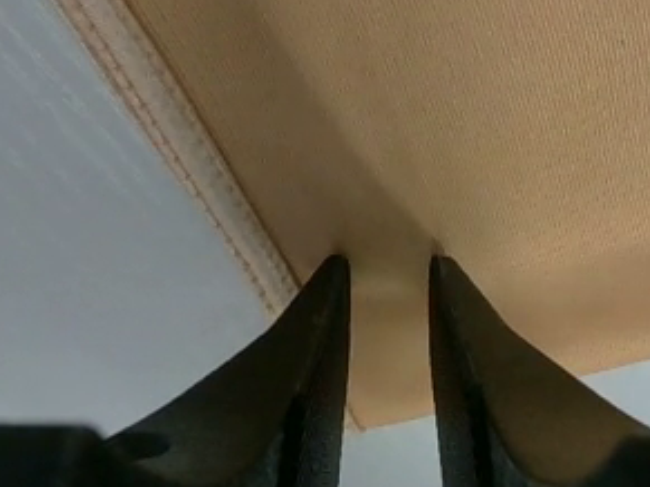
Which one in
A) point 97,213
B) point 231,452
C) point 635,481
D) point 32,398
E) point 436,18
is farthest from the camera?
point 32,398

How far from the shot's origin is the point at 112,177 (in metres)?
0.141

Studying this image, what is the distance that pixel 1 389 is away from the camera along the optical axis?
0.598 ft

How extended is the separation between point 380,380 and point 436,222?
0.144 ft

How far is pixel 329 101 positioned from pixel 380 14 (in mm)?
17

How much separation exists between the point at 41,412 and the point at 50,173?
0.068m

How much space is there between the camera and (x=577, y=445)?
72 millimetres

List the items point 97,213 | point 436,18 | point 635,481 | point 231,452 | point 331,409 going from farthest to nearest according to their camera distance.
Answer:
point 97,213
point 436,18
point 331,409
point 231,452
point 635,481

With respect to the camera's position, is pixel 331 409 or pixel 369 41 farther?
pixel 369 41

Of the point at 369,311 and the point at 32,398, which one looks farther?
the point at 32,398

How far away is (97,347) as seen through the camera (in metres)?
0.172

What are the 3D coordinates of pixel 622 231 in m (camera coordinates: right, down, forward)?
(0.052, -0.002, 0.148)

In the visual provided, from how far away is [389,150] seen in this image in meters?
0.139

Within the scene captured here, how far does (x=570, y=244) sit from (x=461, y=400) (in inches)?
2.67

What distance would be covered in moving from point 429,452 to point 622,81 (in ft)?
0.332

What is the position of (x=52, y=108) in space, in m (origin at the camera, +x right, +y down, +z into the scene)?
(-0.040, -0.020, 0.131)

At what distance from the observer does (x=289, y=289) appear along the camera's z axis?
16.1 centimetres

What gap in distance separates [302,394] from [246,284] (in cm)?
7.0

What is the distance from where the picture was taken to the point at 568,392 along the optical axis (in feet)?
0.287

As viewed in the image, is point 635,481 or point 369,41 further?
point 369,41

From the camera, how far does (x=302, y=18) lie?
124 mm

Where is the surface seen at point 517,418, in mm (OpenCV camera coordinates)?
(18, 16, 80)

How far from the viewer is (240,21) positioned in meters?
0.124
